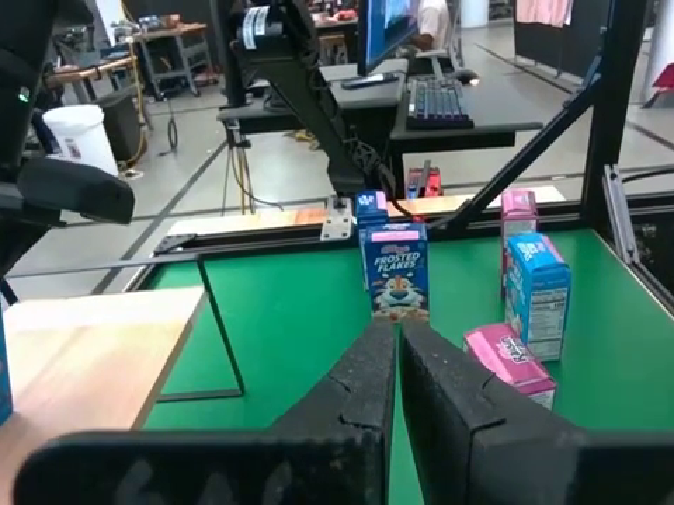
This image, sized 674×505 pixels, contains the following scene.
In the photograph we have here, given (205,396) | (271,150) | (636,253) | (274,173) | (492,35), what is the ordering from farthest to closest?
(492,35) → (271,150) → (274,173) → (636,253) → (205,396)

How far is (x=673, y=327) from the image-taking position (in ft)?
1.62

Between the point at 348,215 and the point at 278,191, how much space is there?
7.784ft

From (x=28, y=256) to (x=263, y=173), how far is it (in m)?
1.60

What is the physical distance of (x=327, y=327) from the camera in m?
0.58

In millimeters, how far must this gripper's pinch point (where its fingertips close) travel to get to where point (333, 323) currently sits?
489

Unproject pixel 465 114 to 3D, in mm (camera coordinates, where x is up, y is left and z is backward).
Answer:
(324, -302, -1055)

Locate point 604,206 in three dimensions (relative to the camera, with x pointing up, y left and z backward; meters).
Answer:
(0.069, -0.406, -0.672)

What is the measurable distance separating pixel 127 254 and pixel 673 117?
406.8 cm

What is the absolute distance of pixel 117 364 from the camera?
1.154ft

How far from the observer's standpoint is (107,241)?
2.90m

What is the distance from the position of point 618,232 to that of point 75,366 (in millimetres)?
675

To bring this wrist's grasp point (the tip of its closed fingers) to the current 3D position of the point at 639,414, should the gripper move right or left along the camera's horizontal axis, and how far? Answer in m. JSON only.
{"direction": "right", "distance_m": 0.268}

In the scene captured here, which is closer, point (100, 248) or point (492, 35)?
point (100, 248)

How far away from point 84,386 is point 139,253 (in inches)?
101.22

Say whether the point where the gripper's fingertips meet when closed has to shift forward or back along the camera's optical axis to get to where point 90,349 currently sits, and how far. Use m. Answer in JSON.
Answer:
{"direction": "forward", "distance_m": 0.263}

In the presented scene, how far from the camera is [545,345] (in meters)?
0.47

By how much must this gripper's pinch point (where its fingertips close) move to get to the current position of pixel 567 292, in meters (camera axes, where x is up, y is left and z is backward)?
(-0.018, -0.207, -0.317)

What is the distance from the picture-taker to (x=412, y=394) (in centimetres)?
8.9

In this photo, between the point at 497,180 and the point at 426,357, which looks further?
the point at 497,180

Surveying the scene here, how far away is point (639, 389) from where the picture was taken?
1.413 ft

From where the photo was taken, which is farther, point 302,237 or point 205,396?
point 302,237

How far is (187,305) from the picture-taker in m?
0.41

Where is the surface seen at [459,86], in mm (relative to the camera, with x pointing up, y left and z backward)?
(484, -358, -1312)

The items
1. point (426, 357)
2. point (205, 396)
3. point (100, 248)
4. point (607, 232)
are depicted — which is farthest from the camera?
point (100, 248)

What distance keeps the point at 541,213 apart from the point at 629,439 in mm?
777

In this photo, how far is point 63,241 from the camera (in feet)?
9.79
